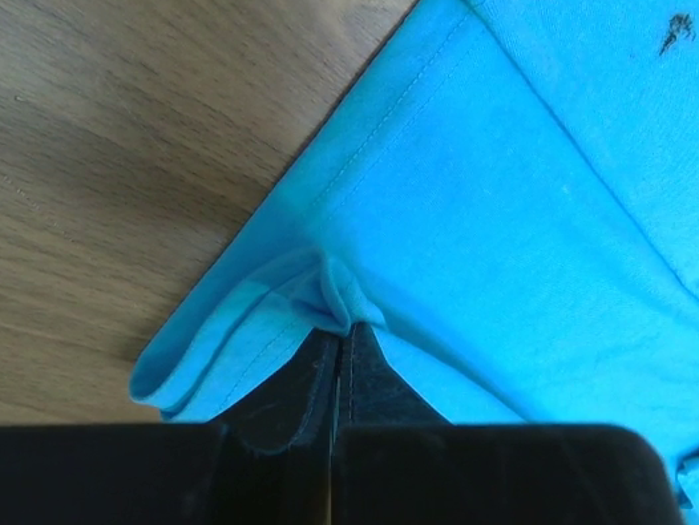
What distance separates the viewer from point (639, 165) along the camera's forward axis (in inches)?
6.86

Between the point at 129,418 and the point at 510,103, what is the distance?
16.5 cm

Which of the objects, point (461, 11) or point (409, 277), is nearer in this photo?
point (461, 11)

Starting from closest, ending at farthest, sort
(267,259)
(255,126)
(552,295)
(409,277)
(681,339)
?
1. (255,126)
2. (267,259)
3. (409,277)
4. (552,295)
5. (681,339)

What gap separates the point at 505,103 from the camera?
147mm

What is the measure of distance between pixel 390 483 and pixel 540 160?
5.87 inches

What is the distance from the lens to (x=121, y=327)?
6.35 inches

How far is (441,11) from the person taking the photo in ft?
0.42

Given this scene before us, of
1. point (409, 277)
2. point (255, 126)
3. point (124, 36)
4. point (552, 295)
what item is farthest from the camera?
point (552, 295)

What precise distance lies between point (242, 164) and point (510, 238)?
0.10 metres

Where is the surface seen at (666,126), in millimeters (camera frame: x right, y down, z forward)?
(104, -45, 167)

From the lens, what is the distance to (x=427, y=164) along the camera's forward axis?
0.15 meters

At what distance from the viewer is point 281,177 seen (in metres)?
0.14

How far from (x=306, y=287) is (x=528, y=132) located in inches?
3.20

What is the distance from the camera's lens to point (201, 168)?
0.14 m

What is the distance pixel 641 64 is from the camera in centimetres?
15.0

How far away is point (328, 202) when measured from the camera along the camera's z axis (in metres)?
0.15

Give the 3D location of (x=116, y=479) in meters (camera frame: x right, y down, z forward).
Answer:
(-0.014, 0.013, 0.032)

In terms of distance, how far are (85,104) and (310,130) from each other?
53 millimetres

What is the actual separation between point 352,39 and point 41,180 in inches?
3.27

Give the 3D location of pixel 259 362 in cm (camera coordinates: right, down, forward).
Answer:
(-3.0, 3.3, 17.2)

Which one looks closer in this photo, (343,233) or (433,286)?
(343,233)

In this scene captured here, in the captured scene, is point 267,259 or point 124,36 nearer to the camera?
point 124,36
